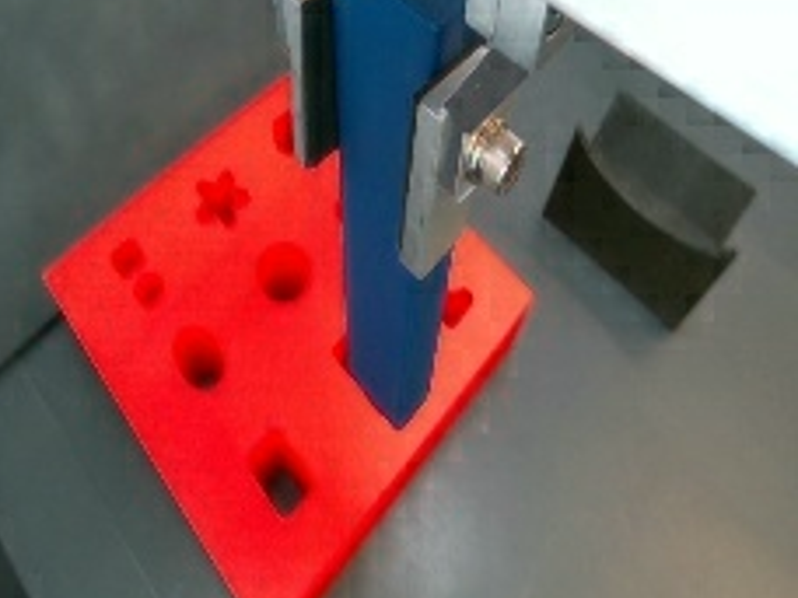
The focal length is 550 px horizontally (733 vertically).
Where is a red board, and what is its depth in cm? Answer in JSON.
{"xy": [208, 305], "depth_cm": 35.1}
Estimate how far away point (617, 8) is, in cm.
6.8
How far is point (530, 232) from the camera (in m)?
0.444
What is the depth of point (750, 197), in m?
0.421
